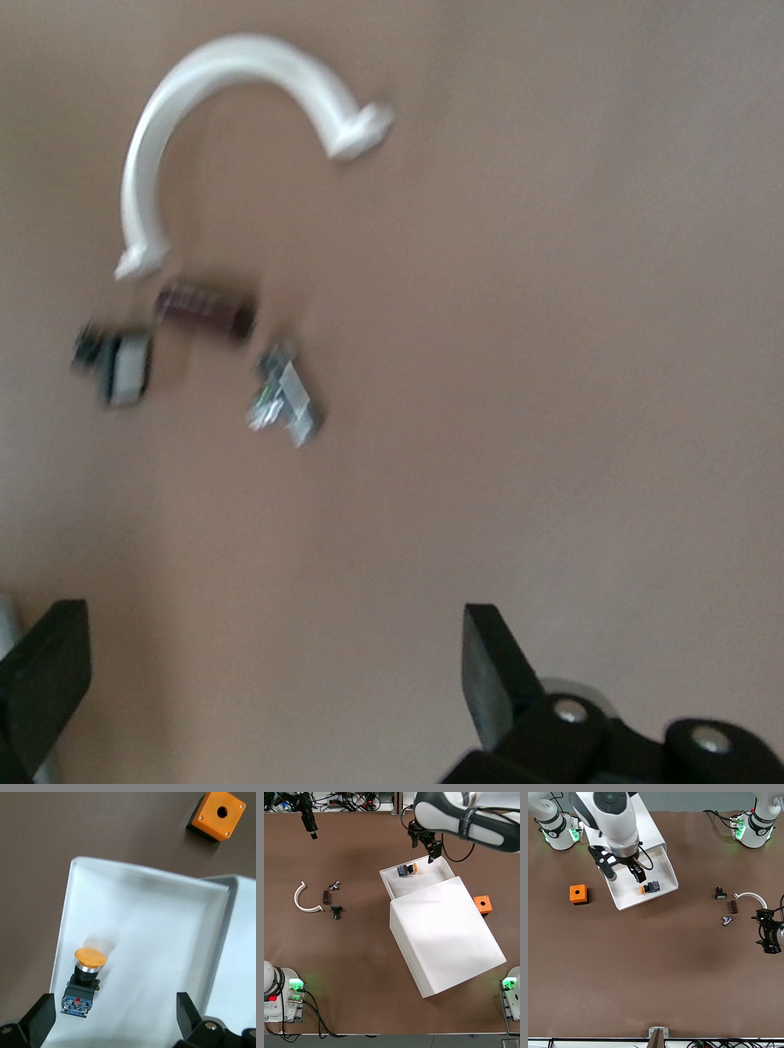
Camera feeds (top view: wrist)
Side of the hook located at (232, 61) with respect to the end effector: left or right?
left
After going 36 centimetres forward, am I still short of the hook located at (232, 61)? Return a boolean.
false
